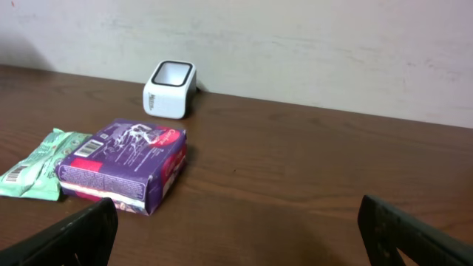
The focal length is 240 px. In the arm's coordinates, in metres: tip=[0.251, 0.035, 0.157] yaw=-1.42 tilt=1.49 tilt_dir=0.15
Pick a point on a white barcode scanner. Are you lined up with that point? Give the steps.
White barcode scanner: at (170, 87)
Spot straight below the gripper: below the image
Offset right in the image ~ -0.123 m
Offset up in the image ~ 0.376 m
Image right, in the arm's axes = (cos(yaw), sin(yaw)) = (cos(-1.42), sin(-1.42)) = (0.150, -0.989)
Image up, in the arm's axes = (-sin(yaw), cos(yaw)) = (0.989, 0.150)
Move = offset right * image right + offset up * image up = -0.123 * (0.150, -0.989) + 0.376 * (0.989, 0.150) = (0.353, 0.178) m
New position = tip + move = (0.251, 0.035) + (0.353, 0.178) = (0.604, 0.213) m
Distance to move = sqrt(0.353**2 + 0.178**2) = 0.395 m
Lined up (within 0.02 m)? 0.395 >= 0.02, so no
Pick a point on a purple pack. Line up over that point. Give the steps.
Purple pack: at (123, 166)
Spot straight below the gripper: below the image
Offset right in the image ~ -0.121 m
Offset up in the image ~ 0.148 m
Image right, in the arm's axes = (cos(yaw), sin(yaw)) = (cos(-1.42), sin(-1.42)) = (0.150, -0.989)
Image up, in the arm's axes = (-sin(yaw), cos(yaw)) = (0.989, 0.150)
Move = offset right * image right + offset up * image up = -0.121 * (0.150, -0.989) + 0.148 * (0.989, 0.150) = (0.128, 0.142) m
New position = tip + move = (0.251, 0.035) + (0.128, 0.142) = (0.379, 0.177) m
Distance to move = sqrt(0.128**2 + 0.142**2) = 0.191 m
Lined up already (within 0.02 m)? 0.191 >= 0.02, so no
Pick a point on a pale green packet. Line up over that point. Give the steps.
Pale green packet: at (30, 180)
Spot straight below the gripper: below the image
Offset right in the image ~ -0.236 m
Offset up in the image ~ 0.149 m
Image right, in the arm's axes = (cos(yaw), sin(yaw)) = (cos(-1.42), sin(-1.42)) = (0.150, -0.989)
Image up, in the arm's axes = (-sin(yaw), cos(yaw)) = (0.989, 0.150)
Move = offset right * image right + offset up * image up = -0.236 * (0.150, -0.989) + 0.149 * (0.989, 0.150) = (0.112, 0.256) m
New position = tip + move = (0.251, 0.035) + (0.112, 0.256) = (0.363, 0.291) m
Distance to move = sqrt(0.112**2 + 0.256**2) = 0.279 m
Lined up already (within 0.02 m)? 0.279 >= 0.02, so no
